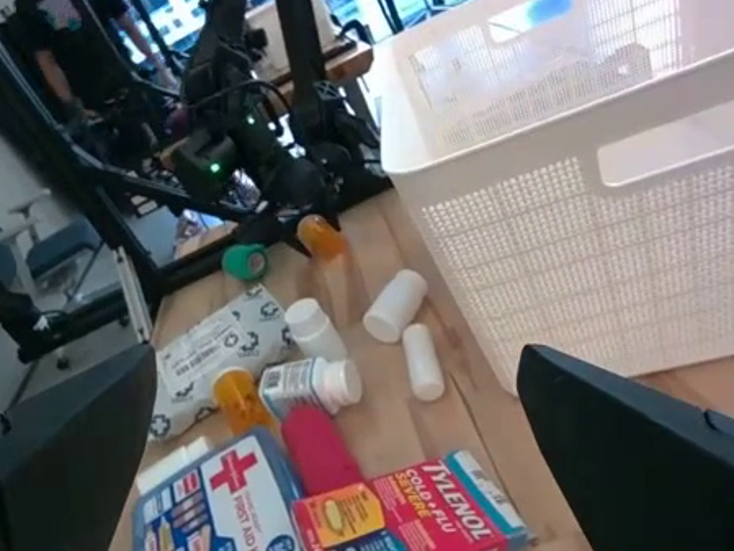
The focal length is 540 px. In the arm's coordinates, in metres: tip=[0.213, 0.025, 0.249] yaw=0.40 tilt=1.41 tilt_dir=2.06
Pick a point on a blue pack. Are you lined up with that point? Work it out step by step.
Blue pack: at (214, 533)
Spot straight below the gripper: below the image
Gap right in the image ≈ -0.188 m
Gap up in the image ≈ 0.137 m
Image right, in the arm's axes = (cos(yaw), sin(yaw)) = (cos(0.40), sin(0.40)) = (0.921, 0.389)
Image up, in the arm's axes = (-sin(yaw), cos(yaw)) = (-0.389, 0.921)
Move = gap right × image right + gap up × image up = -0.188 × (0.921, 0.389) + 0.137 × (-0.389, 0.921) = (-0.226, 0.053) m
Goal = tip + move = (0.213, 0.025) + (-0.226, 0.053) = (-0.013, 0.078) m
Distance to move = √((-0.226)² + 0.053²) = 0.232 m
Lined up (within 0.02 m)? 0.232 ≥ 0.02, so no
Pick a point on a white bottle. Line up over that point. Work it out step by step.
White bottle: at (321, 383)
Spot straight below the gripper: below the image
Gap right in the image ≈ -0.111 m
Gap up in the image ≈ 0.263 m
Image right, in the arm's axes = (cos(yaw), sin(yaw)) = (cos(0.40), sin(0.40)) = (0.921, 0.389)
Image up, in the arm's axes = (-sin(yaw), cos(yaw)) = (-0.389, 0.921)
Move = gap right × image right + gap up × image up = -0.111 × (0.921, 0.389) + 0.263 × (-0.389, 0.921) = (-0.205, 0.199) m
Goal = tip + move = (0.213, 0.025) + (-0.205, 0.199) = (0.008, 0.224) m
Distance to move = √((-0.205)² + 0.199²) = 0.286 m
Lined up before moving (within 0.02 m)? 0.286 ≥ 0.02, so no
